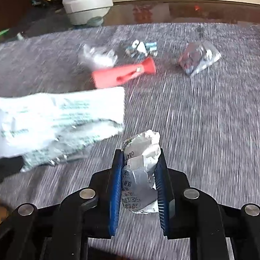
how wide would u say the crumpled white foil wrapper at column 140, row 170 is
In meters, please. 0.016
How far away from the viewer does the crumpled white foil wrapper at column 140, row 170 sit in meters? 0.098
